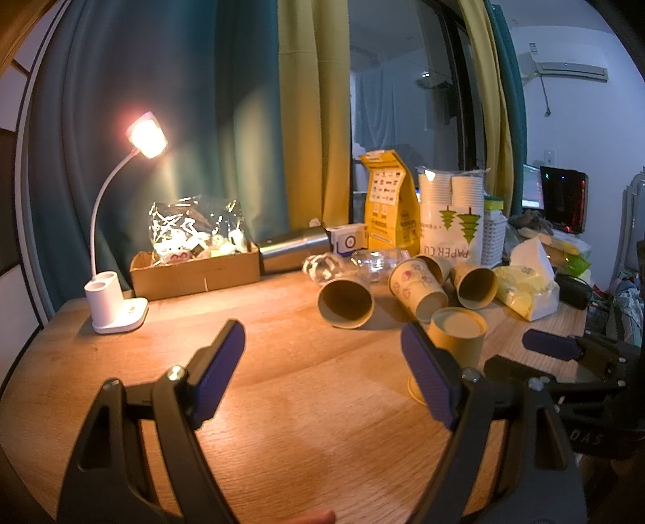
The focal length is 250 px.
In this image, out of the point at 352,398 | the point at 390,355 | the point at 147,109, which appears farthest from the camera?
the point at 147,109

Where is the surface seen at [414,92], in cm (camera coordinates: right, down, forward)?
(60.1, -109.3, 123.9)

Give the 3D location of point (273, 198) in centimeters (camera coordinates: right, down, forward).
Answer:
(-10.2, -13.5, 51.3)

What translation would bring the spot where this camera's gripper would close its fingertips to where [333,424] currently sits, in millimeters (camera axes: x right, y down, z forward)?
(11, 105, 49)

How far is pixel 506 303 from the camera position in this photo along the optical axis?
330mm

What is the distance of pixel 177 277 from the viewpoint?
40.1cm

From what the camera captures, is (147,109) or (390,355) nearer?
(390,355)

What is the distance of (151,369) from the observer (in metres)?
0.223

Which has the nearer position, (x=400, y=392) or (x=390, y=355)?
(x=400, y=392)

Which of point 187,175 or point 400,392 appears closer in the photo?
point 400,392

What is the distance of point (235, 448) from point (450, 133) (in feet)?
5.145

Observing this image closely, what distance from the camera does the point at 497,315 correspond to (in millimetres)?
316

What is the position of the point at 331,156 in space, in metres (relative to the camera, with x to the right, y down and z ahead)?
(0.026, -0.248, 0.544)

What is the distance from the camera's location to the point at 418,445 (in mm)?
148

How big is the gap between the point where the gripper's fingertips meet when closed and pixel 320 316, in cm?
23.6

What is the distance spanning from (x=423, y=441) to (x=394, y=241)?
440 millimetres

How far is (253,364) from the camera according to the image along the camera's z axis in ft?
0.840

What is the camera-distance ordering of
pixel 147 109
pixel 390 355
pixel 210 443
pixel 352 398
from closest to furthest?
pixel 210 443 < pixel 352 398 < pixel 390 355 < pixel 147 109

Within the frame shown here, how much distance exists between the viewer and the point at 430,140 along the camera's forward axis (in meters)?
1.383

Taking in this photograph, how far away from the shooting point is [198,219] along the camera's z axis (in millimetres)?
459

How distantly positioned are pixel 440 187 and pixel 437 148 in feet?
3.640

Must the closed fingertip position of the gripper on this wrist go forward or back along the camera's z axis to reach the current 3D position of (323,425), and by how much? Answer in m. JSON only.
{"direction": "forward", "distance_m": 0.048}

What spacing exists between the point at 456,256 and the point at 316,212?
0.342m

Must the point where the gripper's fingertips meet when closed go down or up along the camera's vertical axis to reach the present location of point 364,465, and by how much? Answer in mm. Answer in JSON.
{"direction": "down", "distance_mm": 118}

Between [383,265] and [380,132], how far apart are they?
1388mm

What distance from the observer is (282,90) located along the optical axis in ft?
1.366

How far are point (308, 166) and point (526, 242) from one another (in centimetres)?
48.3
